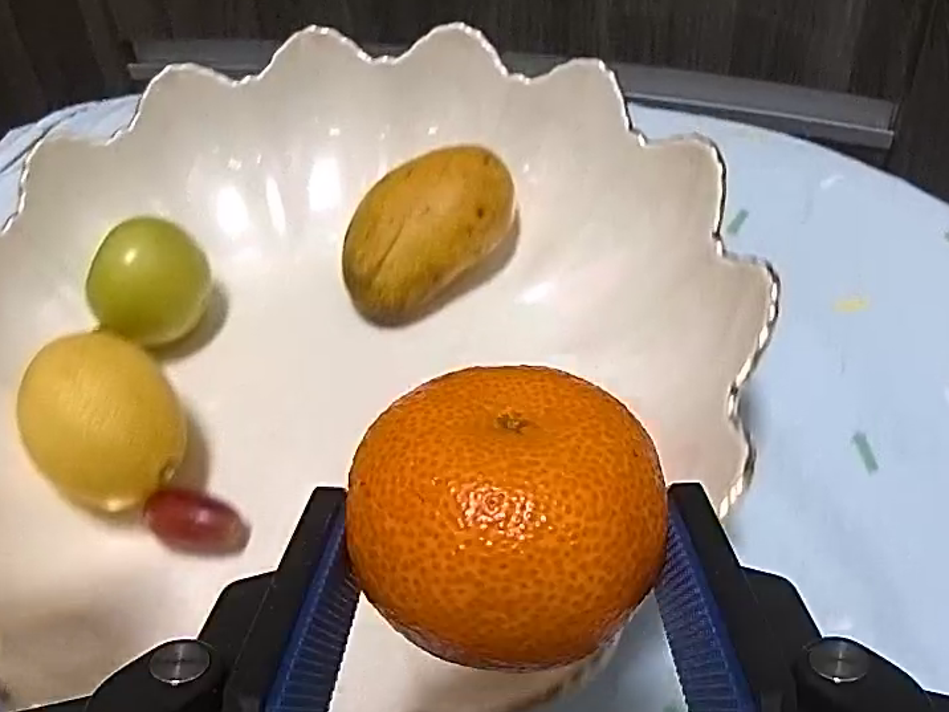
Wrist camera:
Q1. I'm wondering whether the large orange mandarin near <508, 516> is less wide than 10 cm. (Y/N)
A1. Y

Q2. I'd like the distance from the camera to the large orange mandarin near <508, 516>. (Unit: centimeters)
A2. Roughly 9.9 cm

